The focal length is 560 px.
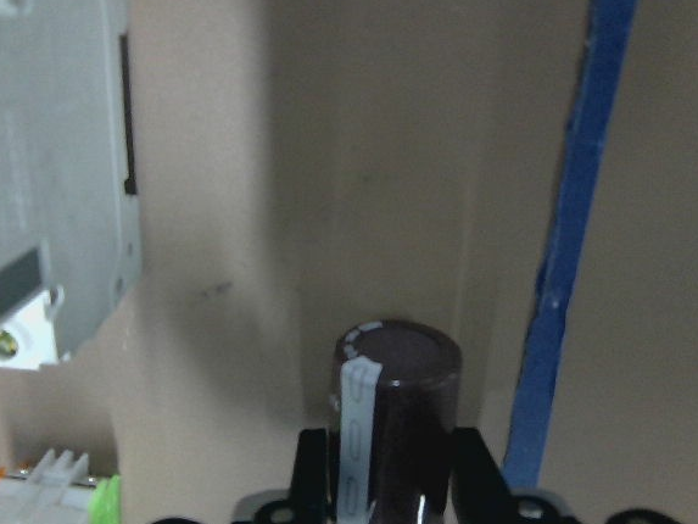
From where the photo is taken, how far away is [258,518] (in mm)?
113

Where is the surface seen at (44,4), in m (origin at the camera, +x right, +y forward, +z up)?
(-0.049, 0.089, 0.041)

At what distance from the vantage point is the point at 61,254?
10.1 cm

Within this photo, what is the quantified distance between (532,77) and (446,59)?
20 mm

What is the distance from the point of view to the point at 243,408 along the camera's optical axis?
0.516 ft

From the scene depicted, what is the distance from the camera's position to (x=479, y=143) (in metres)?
0.129

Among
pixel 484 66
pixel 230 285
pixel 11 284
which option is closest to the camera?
pixel 11 284

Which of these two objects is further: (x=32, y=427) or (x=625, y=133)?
(x=32, y=427)

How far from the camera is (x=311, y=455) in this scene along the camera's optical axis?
0.464 feet

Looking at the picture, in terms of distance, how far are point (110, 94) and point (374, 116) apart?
56 mm

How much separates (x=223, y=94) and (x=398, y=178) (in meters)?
0.044

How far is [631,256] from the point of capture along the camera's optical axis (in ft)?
0.453

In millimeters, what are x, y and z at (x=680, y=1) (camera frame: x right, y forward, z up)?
(69, 117, 54)

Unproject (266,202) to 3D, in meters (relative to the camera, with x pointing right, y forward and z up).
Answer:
(-0.020, 0.135, 0.014)

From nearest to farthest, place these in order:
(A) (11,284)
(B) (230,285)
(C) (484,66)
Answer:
1. (A) (11,284)
2. (C) (484,66)
3. (B) (230,285)

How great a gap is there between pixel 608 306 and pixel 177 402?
118 mm

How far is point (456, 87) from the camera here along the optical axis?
0.125 meters

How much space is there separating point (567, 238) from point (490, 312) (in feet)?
0.086

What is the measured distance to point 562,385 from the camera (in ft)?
0.499

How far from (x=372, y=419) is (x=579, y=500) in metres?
0.082

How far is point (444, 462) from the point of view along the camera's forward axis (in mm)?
135

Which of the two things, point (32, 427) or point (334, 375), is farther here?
point (32, 427)
